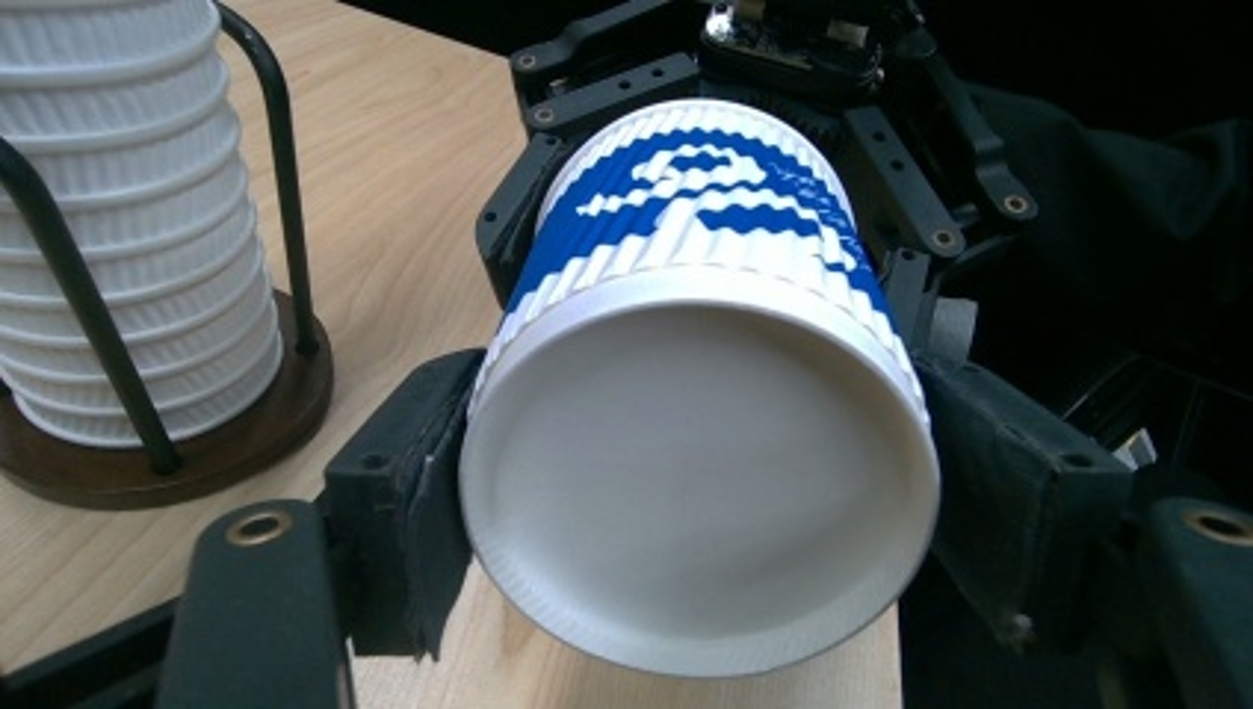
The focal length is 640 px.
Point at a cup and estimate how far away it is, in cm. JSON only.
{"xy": [701, 471], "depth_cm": 7.2}
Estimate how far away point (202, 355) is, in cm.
19.7
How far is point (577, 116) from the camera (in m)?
0.16
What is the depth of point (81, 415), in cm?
19.3
